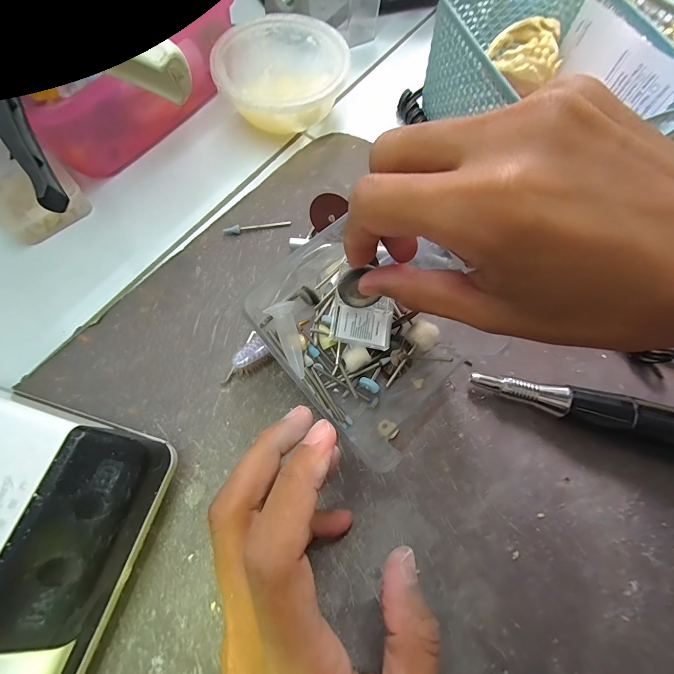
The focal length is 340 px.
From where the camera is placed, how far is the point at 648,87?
0.737 ft

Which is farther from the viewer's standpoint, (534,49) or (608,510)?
(534,49)

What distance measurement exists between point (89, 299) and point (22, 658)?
7.82 inches

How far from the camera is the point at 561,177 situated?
9.1 cm

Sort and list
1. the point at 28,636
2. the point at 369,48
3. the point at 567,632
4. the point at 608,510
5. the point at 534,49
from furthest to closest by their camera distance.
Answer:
1. the point at 369,48
2. the point at 534,49
3. the point at 608,510
4. the point at 567,632
5. the point at 28,636

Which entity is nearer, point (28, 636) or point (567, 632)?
point (28, 636)

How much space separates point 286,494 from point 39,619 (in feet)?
0.335

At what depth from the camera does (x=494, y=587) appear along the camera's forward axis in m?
0.177

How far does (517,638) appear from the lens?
0.556 feet

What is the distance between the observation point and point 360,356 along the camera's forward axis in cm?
18.9

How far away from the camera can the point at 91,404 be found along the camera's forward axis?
199mm

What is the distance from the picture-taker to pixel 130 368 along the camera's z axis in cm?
20.8

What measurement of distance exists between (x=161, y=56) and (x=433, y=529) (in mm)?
280

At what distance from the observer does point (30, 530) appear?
0.388 ft

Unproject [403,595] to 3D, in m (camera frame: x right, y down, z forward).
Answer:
(0.025, 0.099, 0.130)

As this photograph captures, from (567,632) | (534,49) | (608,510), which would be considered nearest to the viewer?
(567,632)

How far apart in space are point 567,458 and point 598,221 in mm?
165

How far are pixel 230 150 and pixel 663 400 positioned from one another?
36.1 centimetres

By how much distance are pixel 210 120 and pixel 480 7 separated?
22.3cm

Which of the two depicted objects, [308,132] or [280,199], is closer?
[280,199]

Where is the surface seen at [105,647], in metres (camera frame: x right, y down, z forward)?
(-0.109, 0.147, 0.158)

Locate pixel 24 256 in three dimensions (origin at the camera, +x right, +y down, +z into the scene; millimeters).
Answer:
(-218, -56, 234)

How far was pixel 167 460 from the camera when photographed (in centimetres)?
16.3
